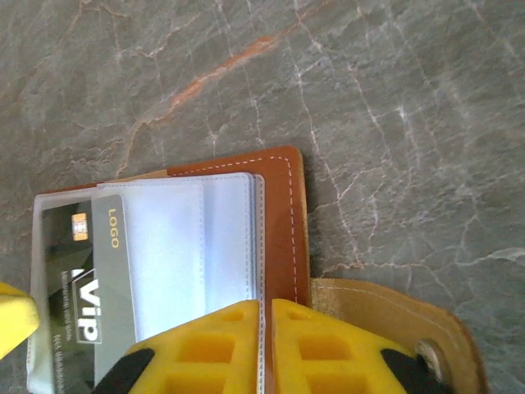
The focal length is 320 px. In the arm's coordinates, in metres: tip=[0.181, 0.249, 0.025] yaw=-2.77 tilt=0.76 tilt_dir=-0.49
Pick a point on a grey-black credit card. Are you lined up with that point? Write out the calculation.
Grey-black credit card: at (90, 301)
Going straight down, the gripper lands at: (287, 306)
Offset right in the picture ≈ -0.081 m
Offset up in the picture ≈ -0.005 m
Picture right, in the arm's axes = (cos(yaw), sin(yaw)) = (cos(-2.77), sin(-2.77)) = (-0.932, -0.363)
Picture up, in the arm's axes = (-sin(yaw), cos(yaw)) = (0.363, -0.932)
Move = offset right · picture right + offset up · picture up = -0.081 · (-0.932, -0.363) + (-0.005) · (0.363, -0.932) = (0.074, 0.034) m
Goal = tip + move = (0.181, 0.249) + (0.074, 0.034) = (0.255, 0.283) m
Distance to move = √(0.074² + 0.034²) = 0.081 m
Lined up (within 0.02 m)? 0.081 ≥ 0.02, so no
